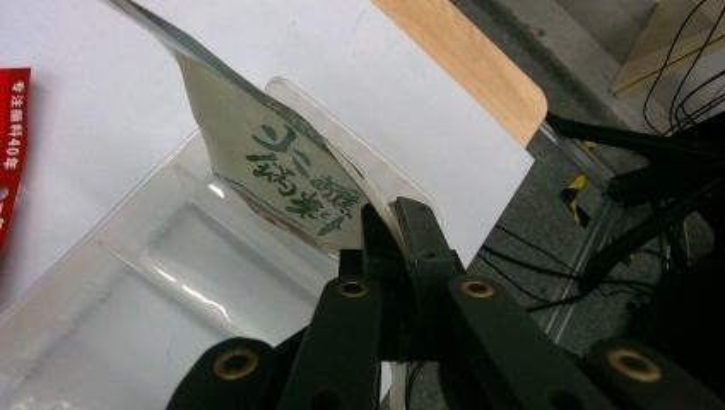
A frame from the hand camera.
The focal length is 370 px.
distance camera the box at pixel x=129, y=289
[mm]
About 226 millimeters.
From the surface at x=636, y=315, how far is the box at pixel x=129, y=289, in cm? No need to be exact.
My estimate is 134 centimeters.
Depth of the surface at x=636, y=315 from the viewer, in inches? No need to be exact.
Roughly 44 inches from the viewpoint.
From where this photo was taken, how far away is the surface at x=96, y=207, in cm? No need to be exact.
It's about 23 centimeters away.
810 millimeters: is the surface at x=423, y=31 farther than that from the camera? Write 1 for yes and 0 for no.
0
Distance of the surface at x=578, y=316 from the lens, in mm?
Roughly 1051 millimeters.
